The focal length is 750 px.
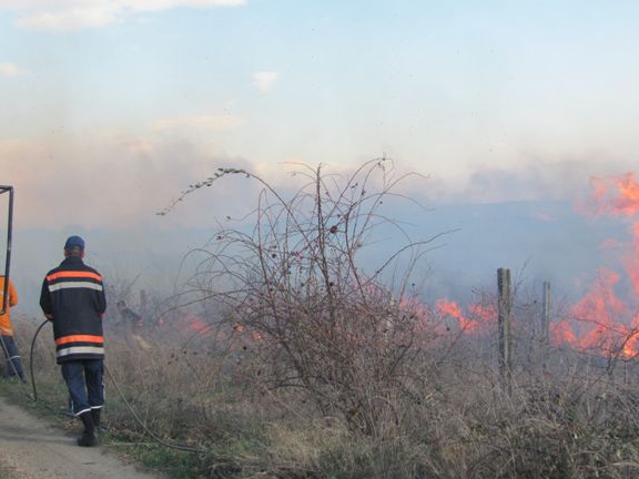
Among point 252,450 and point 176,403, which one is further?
point 176,403

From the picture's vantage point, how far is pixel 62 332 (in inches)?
308

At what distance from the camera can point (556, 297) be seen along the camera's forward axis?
65.7ft

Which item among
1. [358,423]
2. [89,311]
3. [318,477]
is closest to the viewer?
[318,477]

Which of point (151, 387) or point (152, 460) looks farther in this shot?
point (151, 387)

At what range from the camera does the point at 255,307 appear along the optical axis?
7.28 metres

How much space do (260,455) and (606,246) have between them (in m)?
16.9

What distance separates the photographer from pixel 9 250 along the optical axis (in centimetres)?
930

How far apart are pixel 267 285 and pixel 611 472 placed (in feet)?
12.2

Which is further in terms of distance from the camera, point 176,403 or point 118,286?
point 118,286

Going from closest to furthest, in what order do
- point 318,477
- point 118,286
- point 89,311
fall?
point 318,477, point 89,311, point 118,286

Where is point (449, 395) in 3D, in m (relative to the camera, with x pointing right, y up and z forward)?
(1.15, -1.38, 6.61)

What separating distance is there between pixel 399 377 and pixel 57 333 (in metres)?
3.65

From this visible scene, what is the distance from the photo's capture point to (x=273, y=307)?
7173 millimetres

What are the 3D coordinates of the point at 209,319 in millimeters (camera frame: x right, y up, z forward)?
(-1396, -1018, 9436)

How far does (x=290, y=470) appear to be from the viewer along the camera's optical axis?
569 cm

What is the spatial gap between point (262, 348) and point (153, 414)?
167cm

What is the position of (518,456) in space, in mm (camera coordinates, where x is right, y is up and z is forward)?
(1281, -1395, 4818)

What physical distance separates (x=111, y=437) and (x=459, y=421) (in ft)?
13.4

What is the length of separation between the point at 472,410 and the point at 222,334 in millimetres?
3017

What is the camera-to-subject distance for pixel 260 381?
7.40 metres

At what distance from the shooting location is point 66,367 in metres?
7.87

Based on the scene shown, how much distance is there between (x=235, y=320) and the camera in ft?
24.2
